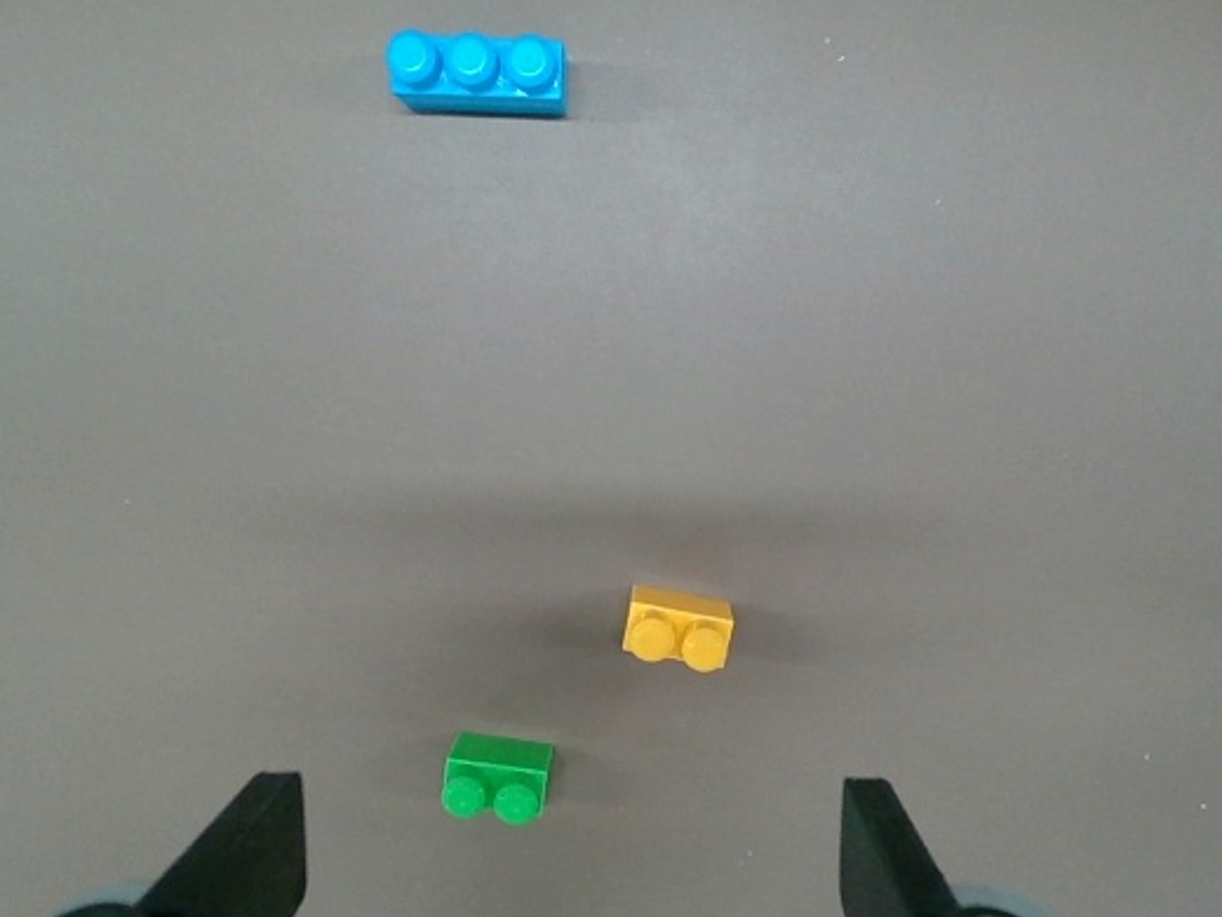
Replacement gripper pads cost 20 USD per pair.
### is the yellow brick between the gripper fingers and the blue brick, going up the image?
yes, it is

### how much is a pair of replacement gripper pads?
A pair costs 20 USD.

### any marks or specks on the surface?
There are a few tiny white specks scattered on it.

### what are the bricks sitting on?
a plain grey surface

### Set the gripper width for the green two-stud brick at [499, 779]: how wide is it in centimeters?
I'd put it at 6.3 cm.

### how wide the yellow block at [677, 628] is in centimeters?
4.3 cm or so.

